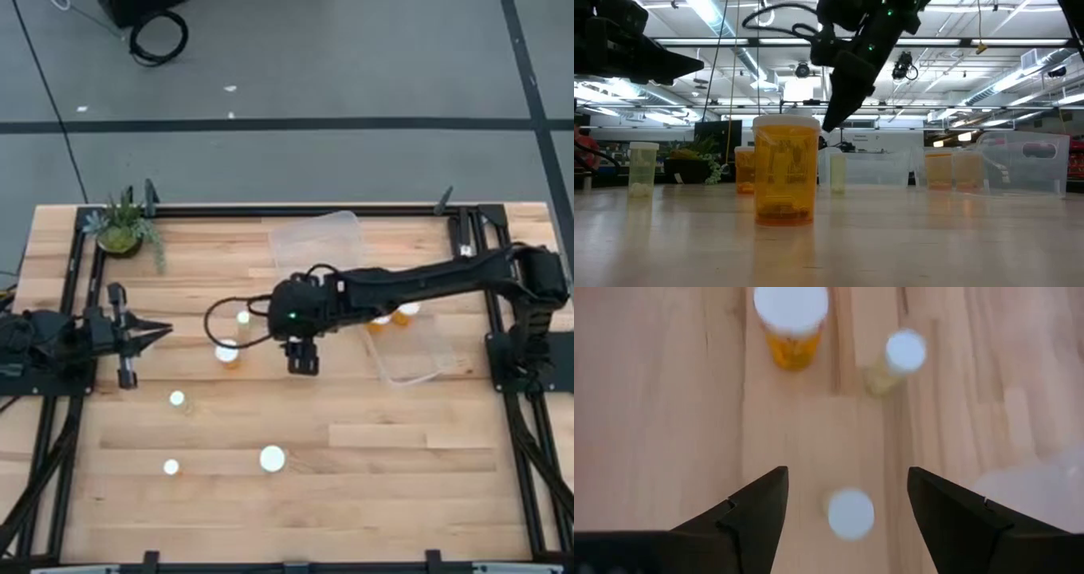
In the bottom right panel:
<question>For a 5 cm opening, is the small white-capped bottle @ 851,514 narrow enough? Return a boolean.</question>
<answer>true</answer>
